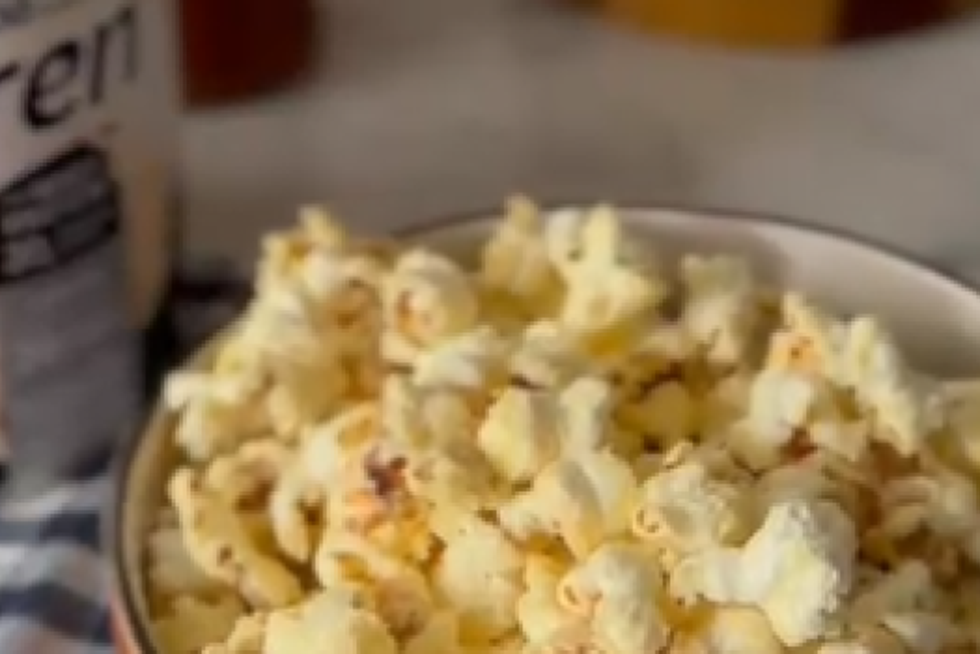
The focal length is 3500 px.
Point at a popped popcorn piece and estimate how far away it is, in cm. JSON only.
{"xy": [801, 568], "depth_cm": 62.9}
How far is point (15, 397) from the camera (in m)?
0.781
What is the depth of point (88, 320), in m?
0.787
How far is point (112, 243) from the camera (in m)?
0.787
